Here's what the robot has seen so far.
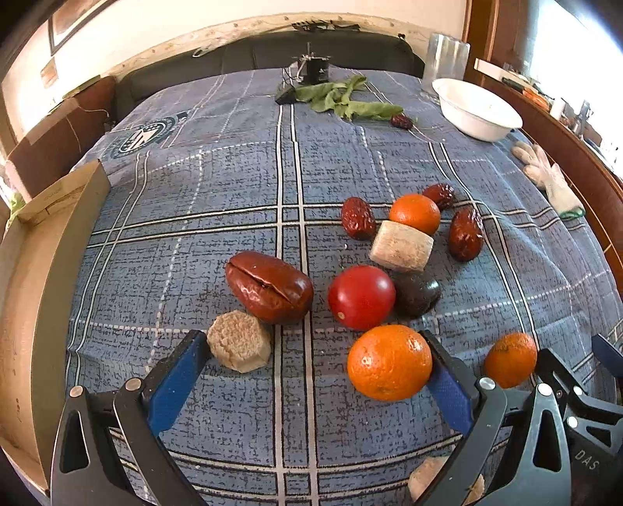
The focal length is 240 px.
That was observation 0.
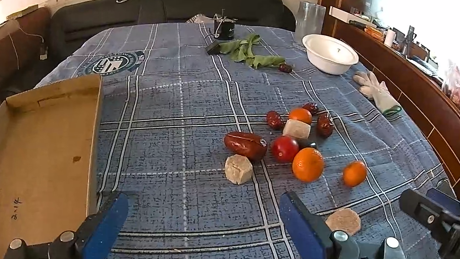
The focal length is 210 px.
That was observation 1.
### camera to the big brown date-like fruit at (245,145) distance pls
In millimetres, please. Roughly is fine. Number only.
207

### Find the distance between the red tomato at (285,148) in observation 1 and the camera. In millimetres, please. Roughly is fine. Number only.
208

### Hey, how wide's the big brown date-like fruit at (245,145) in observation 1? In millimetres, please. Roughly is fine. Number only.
26

